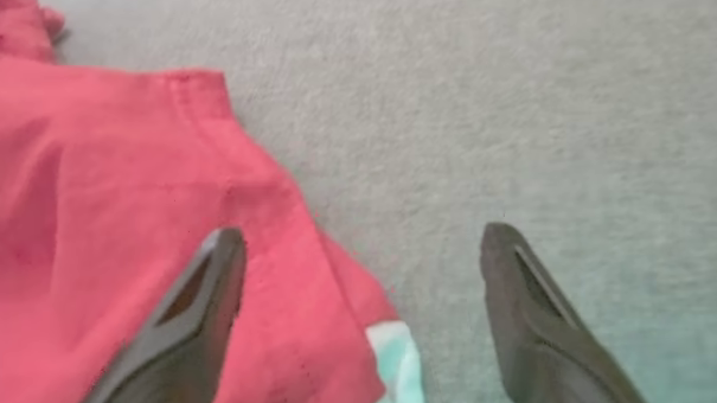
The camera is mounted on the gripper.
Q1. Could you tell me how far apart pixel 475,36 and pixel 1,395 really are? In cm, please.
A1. ~16.3 cm

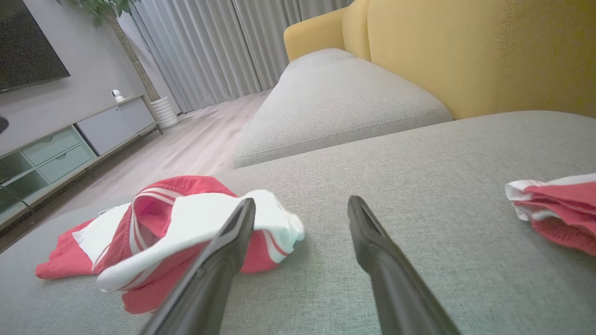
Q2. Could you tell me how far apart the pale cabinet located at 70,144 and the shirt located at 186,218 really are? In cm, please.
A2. ~239.0 cm

